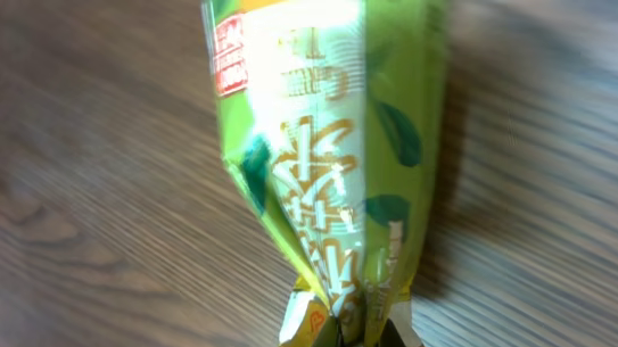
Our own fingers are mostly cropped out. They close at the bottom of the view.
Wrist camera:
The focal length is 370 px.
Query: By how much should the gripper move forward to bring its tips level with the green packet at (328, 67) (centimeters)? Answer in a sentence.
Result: Measured along the approach axis, the fingertips are short of the green packet at (328, 67) by 1.4 cm.
